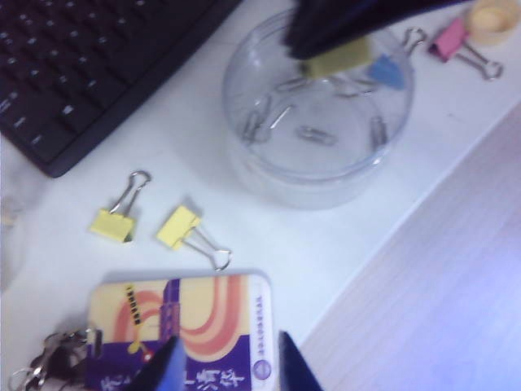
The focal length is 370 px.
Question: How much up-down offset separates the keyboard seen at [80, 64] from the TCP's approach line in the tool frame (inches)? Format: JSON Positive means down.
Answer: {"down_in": -1.3}

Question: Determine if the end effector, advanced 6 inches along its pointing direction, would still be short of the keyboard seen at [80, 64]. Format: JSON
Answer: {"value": true}

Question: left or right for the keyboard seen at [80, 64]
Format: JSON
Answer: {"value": "left"}

